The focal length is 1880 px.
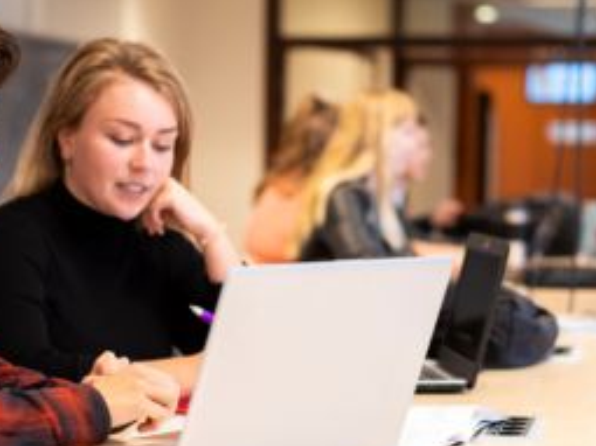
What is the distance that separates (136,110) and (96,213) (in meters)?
0.18

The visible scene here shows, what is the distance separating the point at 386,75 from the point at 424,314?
9.77 m

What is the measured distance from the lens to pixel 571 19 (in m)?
11.6

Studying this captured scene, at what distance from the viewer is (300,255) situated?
549cm

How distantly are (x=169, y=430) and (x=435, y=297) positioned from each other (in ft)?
1.60

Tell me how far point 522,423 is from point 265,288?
864 millimetres

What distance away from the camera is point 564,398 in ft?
9.50

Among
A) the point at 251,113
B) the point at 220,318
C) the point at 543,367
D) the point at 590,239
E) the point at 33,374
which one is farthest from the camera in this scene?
the point at 251,113

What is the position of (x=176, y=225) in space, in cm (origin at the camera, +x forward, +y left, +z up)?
(307, 20, 0)

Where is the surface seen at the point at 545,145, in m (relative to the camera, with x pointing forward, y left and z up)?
(16.04, -2.11, 0.65)

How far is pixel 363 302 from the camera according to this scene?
1.94 m

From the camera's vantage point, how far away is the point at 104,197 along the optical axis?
2915 millimetres

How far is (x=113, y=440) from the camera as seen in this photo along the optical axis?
2.29 m

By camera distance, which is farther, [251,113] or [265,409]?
[251,113]

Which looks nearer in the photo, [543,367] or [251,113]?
[543,367]

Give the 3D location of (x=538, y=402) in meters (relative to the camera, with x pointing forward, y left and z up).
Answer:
(2.84, -0.36, -0.27)

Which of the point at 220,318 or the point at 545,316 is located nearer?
the point at 220,318

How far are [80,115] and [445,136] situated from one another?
9.90 metres

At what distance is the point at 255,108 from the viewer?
11.4 metres

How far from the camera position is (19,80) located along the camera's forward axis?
7892 mm

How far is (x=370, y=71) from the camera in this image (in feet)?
38.3

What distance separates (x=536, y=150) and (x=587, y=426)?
13.6 metres

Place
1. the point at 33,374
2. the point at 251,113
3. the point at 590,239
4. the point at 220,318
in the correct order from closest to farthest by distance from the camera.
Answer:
the point at 220,318
the point at 33,374
the point at 590,239
the point at 251,113
